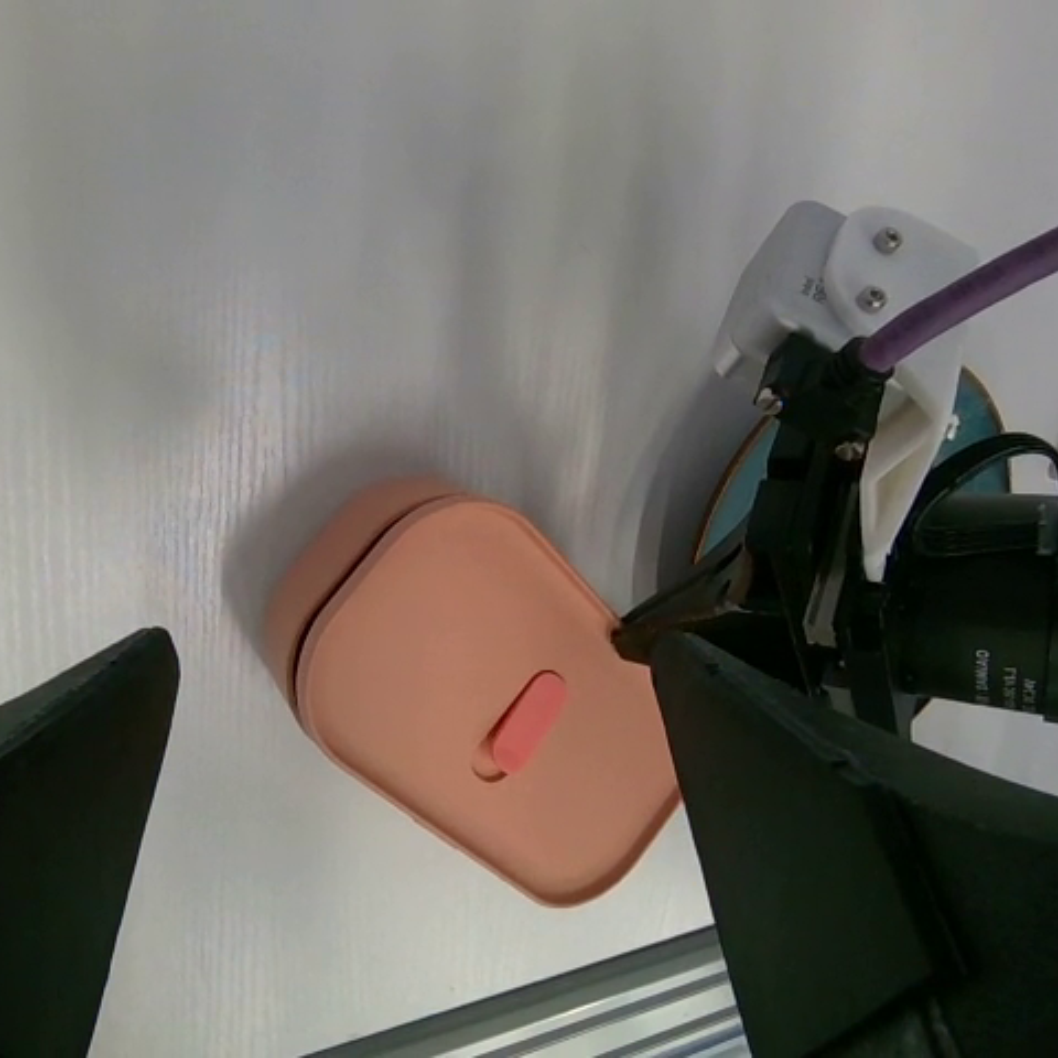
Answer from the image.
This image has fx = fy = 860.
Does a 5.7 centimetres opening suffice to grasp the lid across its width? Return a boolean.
false

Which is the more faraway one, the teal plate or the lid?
the teal plate

